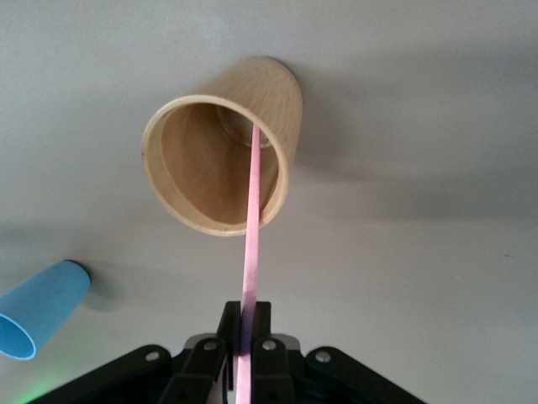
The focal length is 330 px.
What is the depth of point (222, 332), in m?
0.130
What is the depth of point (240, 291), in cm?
39.2
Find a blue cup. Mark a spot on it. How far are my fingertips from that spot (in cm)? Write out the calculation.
Where the fingertips would meet: at (249, 321), depth ≈ 16.4 cm
Blue cup: at (36, 307), depth ≈ 37.0 cm
Forward = object depth - fingertip depth = 37.0 - 16.4 = 20.6 cm
Right of the fingertips ≈ -25.9 cm
Down from the fingertips ≈ 6.0 cm
Straight-line distance = √(forward² + right² + down²) = √(20.6² + (-25.9)² + 6.0²) = 33.6 cm
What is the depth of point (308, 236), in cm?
33.3
